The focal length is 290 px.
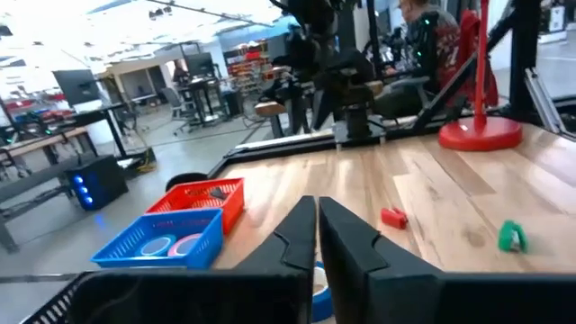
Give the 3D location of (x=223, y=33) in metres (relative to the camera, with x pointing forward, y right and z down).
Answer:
(5.002, -1.149, -2.258)

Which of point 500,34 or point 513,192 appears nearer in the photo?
point 513,192

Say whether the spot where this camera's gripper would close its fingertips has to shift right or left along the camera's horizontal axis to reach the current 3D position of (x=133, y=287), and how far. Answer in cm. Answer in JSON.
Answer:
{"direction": "left", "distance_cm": 2.9}

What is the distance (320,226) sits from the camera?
0.313ft

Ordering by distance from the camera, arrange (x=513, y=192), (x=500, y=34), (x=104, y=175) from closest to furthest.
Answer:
(x=513, y=192), (x=500, y=34), (x=104, y=175)

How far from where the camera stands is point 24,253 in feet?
8.383

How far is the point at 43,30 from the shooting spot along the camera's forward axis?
159.09 inches

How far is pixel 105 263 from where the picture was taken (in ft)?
1.208

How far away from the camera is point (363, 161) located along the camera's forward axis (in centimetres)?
64.2

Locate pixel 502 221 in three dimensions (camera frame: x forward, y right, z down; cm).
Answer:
(35.8, 26.3, 7.1)

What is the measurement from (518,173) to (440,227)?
19.3cm

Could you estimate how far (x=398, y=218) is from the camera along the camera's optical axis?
15.33 inches

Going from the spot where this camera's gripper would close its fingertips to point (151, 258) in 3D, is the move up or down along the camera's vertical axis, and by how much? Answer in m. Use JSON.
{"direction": "down", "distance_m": 0.093}

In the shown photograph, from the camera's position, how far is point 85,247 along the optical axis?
239.7 cm

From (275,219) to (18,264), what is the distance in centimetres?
302.4

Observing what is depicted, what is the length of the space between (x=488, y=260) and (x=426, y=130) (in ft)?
1.433

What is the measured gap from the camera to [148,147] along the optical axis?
4611 mm

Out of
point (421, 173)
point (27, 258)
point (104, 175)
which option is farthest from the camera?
point (104, 175)

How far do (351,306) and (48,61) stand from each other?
5469 millimetres

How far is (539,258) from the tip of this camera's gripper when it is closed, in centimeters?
31.8

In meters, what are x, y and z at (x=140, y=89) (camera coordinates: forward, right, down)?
(4.867, -2.510, -1.264)

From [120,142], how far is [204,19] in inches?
95.32

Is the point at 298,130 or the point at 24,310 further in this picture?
the point at 24,310

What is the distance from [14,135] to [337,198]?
399.0 centimetres

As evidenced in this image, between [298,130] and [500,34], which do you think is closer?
[298,130]

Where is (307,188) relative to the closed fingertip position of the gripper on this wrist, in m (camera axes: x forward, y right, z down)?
(0.467, 0.023, 0.028)

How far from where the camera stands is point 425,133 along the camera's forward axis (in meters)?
0.697
